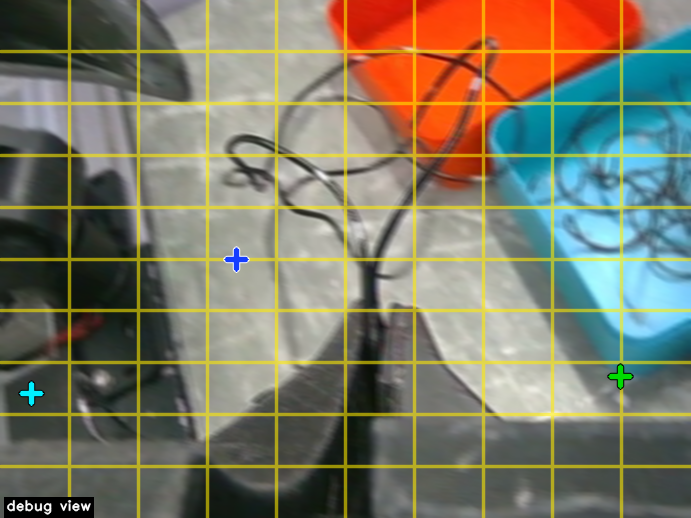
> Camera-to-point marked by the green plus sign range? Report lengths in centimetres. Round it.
Around 44 centimetres
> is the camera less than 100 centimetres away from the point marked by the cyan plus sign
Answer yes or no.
Yes
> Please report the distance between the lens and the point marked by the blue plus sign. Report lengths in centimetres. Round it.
Around 56 centimetres
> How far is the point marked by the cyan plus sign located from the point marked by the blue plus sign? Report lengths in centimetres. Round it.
Around 17 centimetres
